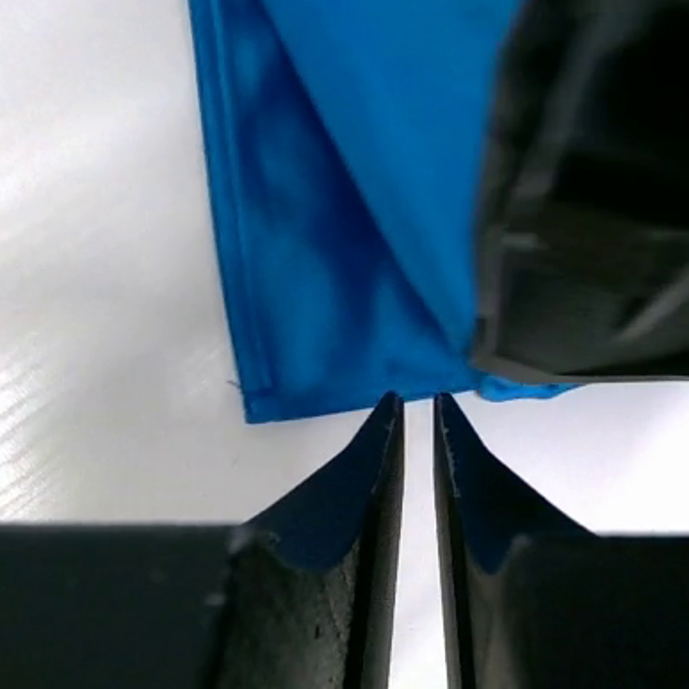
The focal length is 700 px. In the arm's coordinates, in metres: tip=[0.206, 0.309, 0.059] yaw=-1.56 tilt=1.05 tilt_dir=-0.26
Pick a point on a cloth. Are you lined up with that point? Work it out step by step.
Cloth: at (335, 164)
Going straight down, the gripper lands at: (348, 407)
Gap right in the picture ~ -0.006 m
Gap up in the picture ~ 0.065 m
Picture right, in the arm's axes = (cos(yaw), sin(yaw)) = (cos(-1.56), sin(-1.56)) = (0.011, -1.000)
Picture up, in the arm's axes = (-sin(yaw), cos(yaw)) = (1.000, 0.011)
Move = gap right * picture right + gap up * picture up = -0.006 * (0.011, -1.000) + 0.065 * (1.000, 0.011) = (0.065, 0.007) m
Target = tip + move = (0.206, 0.309) + (0.065, 0.007) = (0.271, 0.316) m
Distance to move = sqrt(0.065**2 + 0.007**2) = 0.065 m
Lined up (within 0.02 m)? 0.065 >= 0.02, so no
